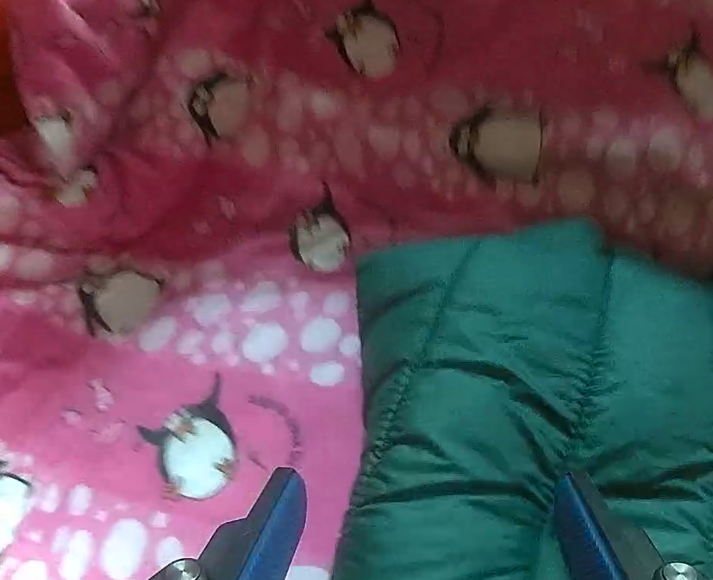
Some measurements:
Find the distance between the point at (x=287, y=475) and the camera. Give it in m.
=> 0.109 metres
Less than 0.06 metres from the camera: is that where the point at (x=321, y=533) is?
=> no
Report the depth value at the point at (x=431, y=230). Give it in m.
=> 0.261 metres
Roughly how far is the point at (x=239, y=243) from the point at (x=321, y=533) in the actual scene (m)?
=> 0.173 metres
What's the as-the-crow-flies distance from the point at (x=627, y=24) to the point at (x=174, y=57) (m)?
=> 0.248 metres
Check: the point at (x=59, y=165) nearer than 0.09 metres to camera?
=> no
